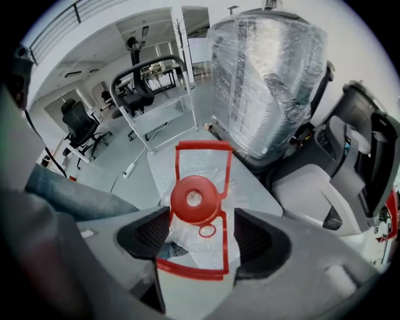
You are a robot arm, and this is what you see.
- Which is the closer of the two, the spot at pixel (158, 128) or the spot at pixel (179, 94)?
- The spot at pixel (158, 128).
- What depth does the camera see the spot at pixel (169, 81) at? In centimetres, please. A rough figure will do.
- 204 cm.
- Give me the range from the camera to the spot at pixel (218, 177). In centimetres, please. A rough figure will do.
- 65 cm.
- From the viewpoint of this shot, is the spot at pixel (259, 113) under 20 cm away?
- No.
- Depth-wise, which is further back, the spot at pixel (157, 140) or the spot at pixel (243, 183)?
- The spot at pixel (157, 140).
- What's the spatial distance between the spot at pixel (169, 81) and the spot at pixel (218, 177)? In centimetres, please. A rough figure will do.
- 288 cm.
